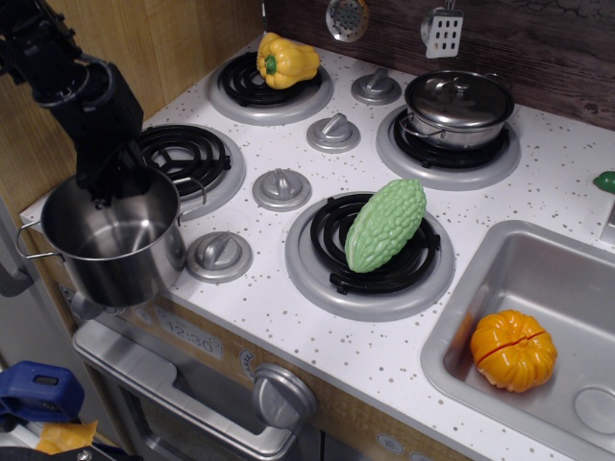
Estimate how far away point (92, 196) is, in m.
0.406
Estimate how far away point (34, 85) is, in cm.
36.3
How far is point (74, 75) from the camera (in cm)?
36.9
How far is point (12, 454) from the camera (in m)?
0.257
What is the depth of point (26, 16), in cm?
32.5
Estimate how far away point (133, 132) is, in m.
0.401
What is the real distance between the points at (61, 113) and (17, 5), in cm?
8.7
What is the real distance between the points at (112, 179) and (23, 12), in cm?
13.1
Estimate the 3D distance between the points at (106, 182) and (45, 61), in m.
0.090
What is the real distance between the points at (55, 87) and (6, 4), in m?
0.073
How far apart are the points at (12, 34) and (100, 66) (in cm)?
5.4
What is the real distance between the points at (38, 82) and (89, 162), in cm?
6.1
